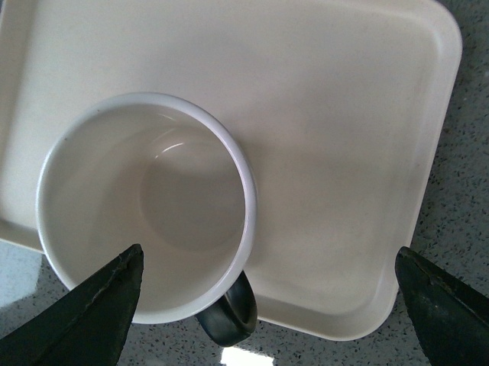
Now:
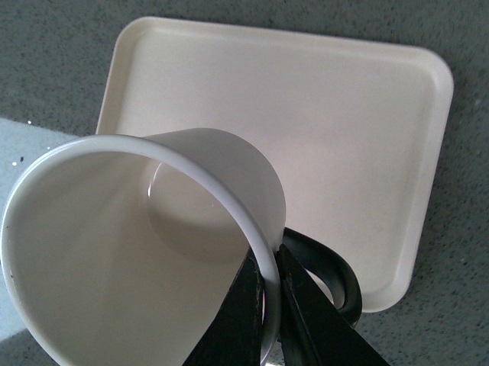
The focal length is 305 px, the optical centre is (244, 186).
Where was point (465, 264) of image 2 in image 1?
[461, 278]
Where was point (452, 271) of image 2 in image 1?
hidden
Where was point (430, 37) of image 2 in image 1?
out of view
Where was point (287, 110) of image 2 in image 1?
[245, 75]
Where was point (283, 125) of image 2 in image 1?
[240, 95]
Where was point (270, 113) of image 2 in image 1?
[223, 79]
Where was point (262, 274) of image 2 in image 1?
on the gripper
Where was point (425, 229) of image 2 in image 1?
[415, 235]
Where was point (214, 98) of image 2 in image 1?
[148, 55]
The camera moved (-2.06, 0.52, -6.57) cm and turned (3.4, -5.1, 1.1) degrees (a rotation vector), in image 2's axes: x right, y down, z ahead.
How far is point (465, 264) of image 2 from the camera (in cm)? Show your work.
Same point in image 1: (461, 278)
Lens distortion: small
Without the rotation = (461, 278) rotated by (-3.4, 5.1, -1.1) degrees = (512, 301)
Disparity in x = 512 - 465 = 47 px
Pixels from centre = 512 - 244 = 268 px
Depth = (focal length * move right - pixels from centre * move ahead) / disparity = (305 * (-2.06) - 268 * (-6.57)) / 47 = (-628.3 - (-1760.76)) / 47 = 1132.46 / 47 = 24.1 cm
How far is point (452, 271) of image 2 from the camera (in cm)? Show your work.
Same point in image 1: hidden, so can't triangulate
Depth by eye ≈ 24.5 cm
